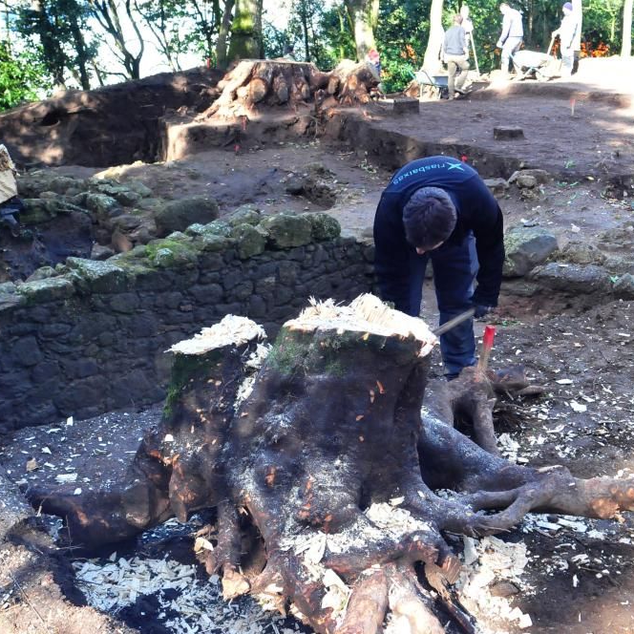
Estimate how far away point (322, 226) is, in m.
6.191
